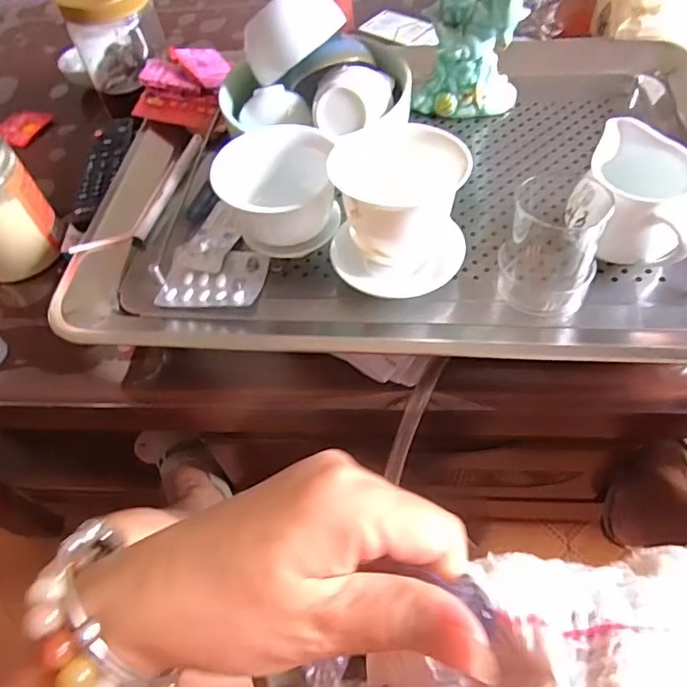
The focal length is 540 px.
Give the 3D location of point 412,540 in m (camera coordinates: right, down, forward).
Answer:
(0.022, 0.062, 0.170)

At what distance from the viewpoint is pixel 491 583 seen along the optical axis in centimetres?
18.2

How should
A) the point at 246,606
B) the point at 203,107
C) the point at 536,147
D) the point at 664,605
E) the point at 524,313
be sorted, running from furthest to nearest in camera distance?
1. the point at 203,107
2. the point at 536,147
3. the point at 524,313
4. the point at 664,605
5. the point at 246,606

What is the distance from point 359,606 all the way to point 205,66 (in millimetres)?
557

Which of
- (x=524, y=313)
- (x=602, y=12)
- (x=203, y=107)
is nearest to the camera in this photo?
(x=524, y=313)

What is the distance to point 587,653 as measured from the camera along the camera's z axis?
168mm

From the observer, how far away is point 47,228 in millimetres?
493

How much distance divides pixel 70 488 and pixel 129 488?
11.1 centimetres

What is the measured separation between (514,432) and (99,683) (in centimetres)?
48.9

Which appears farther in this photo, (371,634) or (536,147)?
(536,147)

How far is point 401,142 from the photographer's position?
36.3cm

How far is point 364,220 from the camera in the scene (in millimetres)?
348

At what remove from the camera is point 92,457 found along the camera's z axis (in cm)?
99.8

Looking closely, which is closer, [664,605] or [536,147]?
[664,605]

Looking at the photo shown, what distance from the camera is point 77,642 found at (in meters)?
0.16

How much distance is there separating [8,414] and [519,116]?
603 millimetres

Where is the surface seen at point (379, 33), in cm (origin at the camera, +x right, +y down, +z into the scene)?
(4.1, -35.3, 61.1)

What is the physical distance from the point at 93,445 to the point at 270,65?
79.7 cm

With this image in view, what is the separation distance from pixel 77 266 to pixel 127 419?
0.28 meters

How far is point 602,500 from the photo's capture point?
67.3cm

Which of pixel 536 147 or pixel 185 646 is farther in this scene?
pixel 536 147

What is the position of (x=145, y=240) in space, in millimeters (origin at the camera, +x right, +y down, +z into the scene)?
(-168, -88, 454)

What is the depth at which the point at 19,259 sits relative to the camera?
19.48 inches
